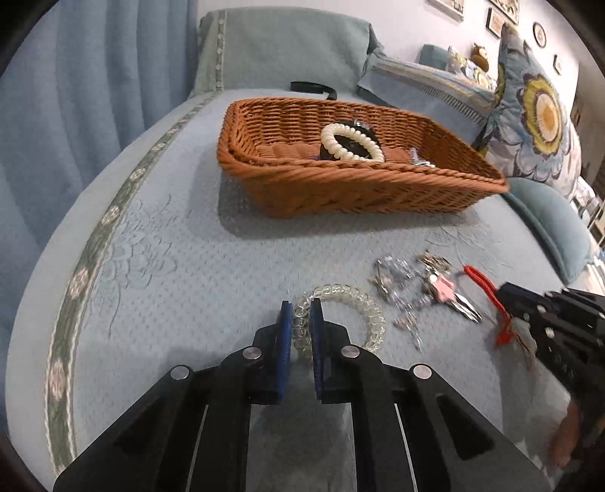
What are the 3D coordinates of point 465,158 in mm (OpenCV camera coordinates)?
(206, -116, 224)

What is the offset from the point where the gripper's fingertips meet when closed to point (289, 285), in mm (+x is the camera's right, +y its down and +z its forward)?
(-8, -13, 12)

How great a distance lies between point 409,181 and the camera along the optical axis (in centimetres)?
13.7

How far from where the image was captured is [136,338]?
0.347ft

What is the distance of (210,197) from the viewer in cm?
19.8

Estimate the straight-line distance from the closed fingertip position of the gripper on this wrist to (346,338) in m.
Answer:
0.047

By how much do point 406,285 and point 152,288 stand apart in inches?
6.84

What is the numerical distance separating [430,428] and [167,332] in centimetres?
13.3

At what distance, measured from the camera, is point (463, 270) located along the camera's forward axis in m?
0.163

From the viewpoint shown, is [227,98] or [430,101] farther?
[227,98]

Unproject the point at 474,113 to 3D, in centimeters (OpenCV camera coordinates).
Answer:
(40.9, -32.3, 36.5)

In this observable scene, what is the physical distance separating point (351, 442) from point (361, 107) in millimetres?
340

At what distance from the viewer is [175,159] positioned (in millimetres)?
257

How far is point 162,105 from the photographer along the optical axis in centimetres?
55.6

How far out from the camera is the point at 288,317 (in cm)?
10.3

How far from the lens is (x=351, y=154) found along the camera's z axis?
0.153 meters

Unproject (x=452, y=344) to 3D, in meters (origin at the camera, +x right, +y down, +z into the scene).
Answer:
(0.098, 0.061, 0.119)

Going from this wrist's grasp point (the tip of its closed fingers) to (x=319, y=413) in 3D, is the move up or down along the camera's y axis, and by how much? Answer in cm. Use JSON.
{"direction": "down", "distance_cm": 4.4}

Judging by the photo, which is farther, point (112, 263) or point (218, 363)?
point (112, 263)

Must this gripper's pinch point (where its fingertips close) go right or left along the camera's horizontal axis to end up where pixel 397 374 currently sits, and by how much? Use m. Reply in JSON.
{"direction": "right", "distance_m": 0.033}

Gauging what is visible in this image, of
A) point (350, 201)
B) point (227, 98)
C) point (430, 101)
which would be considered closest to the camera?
point (350, 201)

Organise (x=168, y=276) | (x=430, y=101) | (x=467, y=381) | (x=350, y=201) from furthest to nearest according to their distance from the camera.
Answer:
(x=430, y=101), (x=350, y=201), (x=168, y=276), (x=467, y=381)

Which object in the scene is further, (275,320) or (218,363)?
(275,320)

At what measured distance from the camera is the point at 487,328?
125mm

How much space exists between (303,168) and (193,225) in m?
0.103

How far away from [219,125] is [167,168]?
0.554 feet

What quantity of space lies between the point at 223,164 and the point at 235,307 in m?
0.085
